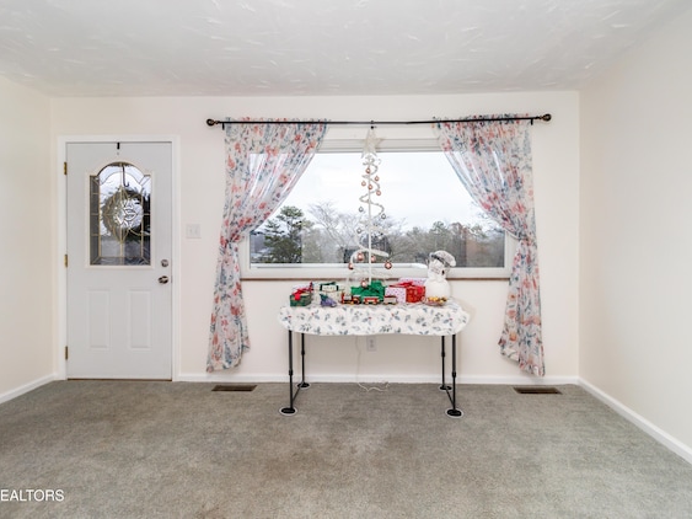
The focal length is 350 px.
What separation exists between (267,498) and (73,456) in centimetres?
124

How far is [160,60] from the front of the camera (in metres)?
2.45

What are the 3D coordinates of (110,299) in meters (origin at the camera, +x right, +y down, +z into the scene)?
(-2.11, 0.36, 3.12)

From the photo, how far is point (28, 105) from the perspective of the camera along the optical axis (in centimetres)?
289

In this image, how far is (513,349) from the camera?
2.93 m

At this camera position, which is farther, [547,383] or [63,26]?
[547,383]

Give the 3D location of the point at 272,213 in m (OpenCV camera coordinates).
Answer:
(-0.64, -0.40, 3.04)

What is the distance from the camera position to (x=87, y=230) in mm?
3115

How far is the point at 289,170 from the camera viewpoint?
2991 mm

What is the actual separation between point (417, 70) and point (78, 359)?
12.4ft

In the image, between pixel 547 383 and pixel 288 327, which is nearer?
pixel 288 327

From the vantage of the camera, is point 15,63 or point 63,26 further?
point 15,63

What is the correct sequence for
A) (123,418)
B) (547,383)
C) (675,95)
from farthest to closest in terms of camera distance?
(547,383) > (123,418) > (675,95)

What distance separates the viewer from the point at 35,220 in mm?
2957

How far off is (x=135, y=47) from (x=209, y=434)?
2562mm

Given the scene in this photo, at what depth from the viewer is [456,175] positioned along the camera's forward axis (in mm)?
3030

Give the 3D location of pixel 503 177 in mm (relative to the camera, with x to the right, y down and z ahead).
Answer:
(1331, -691, 2924)

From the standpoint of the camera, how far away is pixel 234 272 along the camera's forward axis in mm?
3005

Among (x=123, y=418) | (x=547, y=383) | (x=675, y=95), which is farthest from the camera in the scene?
(x=547, y=383)

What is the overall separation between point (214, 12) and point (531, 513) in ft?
9.84

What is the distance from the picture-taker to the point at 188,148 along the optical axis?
10.1 feet

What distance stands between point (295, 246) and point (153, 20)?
5.99 feet

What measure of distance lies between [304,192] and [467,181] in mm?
1426
